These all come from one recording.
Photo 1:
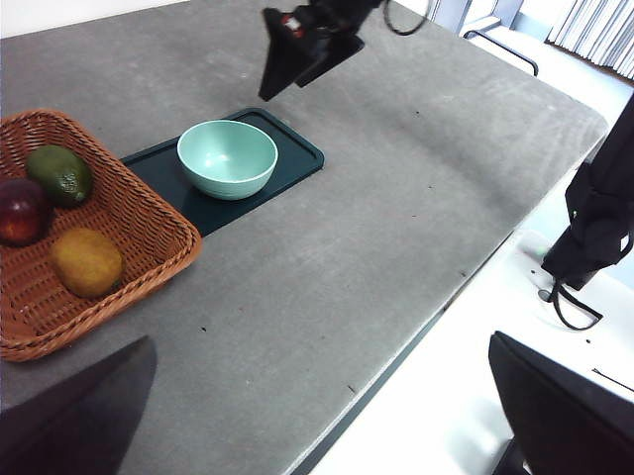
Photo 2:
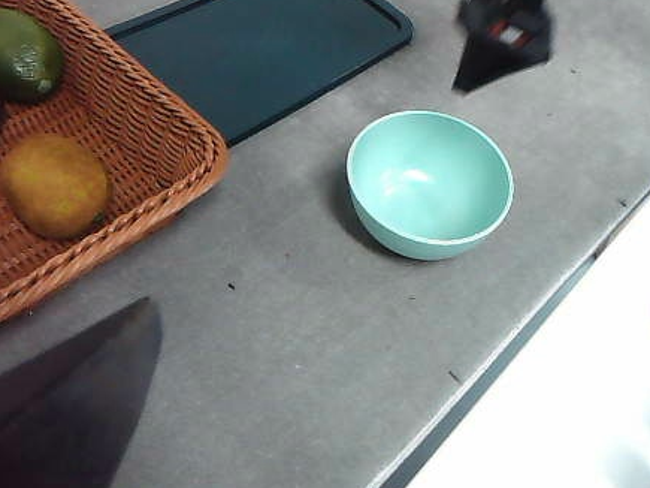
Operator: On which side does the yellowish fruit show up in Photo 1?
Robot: left
